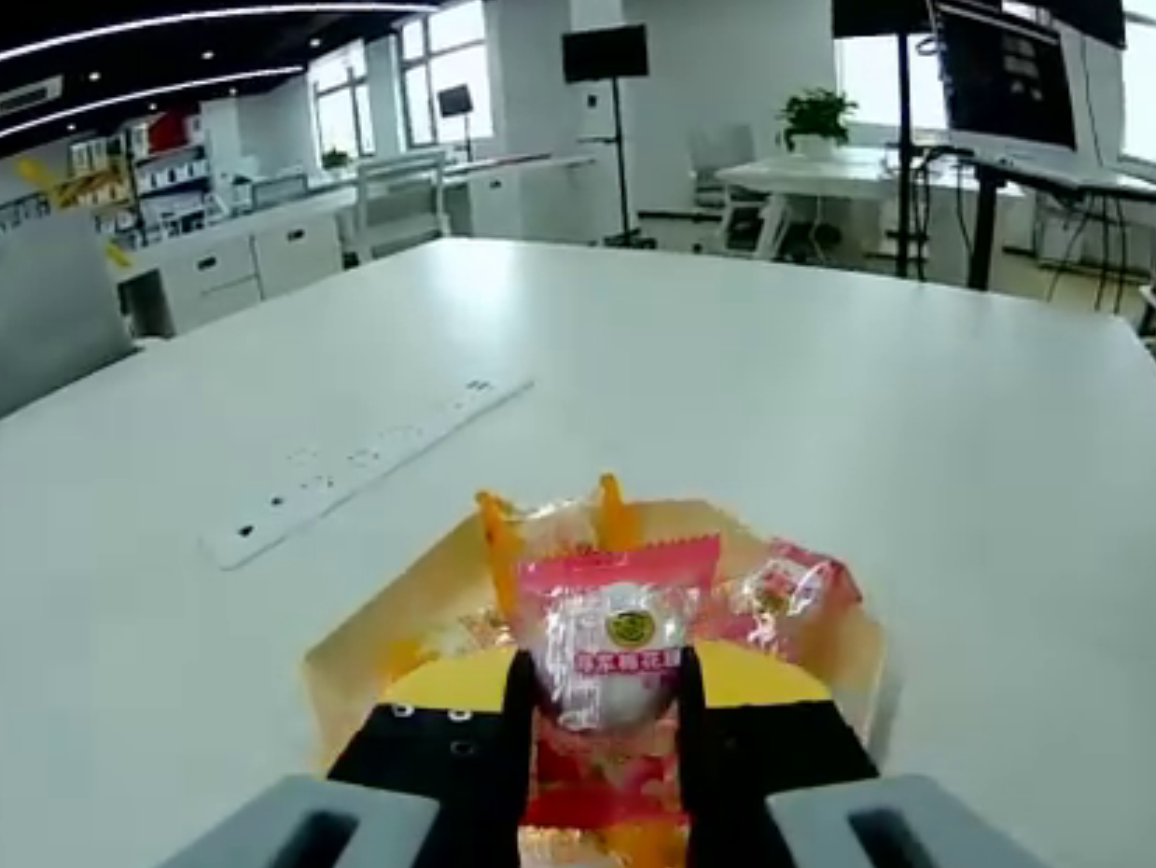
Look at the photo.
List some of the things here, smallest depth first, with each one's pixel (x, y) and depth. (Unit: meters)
1. white power strip: [309, 485]; 0.362 m
2. white cabinet: [216, 281]; 1.838 m
3. white desk: [863, 175]; 1.934 m
4. white cabinet: [289, 259]; 2.090 m
5. green potted plant: [815, 116]; 2.511 m
6. gray office chair: [398, 200]; 2.530 m
7. white cabinet: [496, 197]; 3.008 m
8. gray office chair: [712, 149]; 3.418 m
9. black monitor: [589, 57]; 3.545 m

